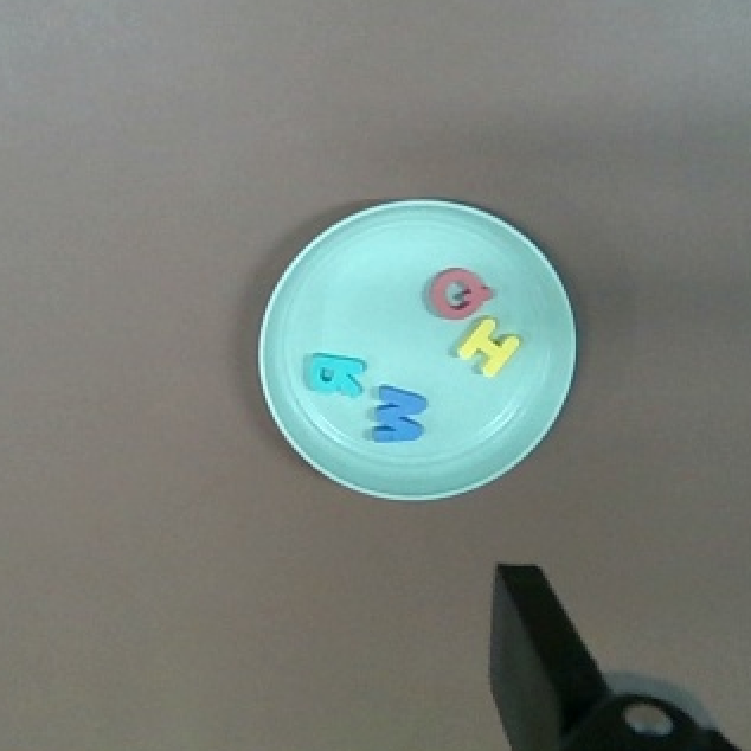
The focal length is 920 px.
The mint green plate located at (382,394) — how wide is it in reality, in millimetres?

My estimate is 200 mm.

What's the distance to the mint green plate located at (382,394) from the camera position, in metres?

The depth is 0.61 m.

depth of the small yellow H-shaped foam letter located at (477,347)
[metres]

Roughly 0.59 m from the viewpoint.

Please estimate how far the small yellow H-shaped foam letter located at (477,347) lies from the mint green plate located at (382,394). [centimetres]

About 7 cm.

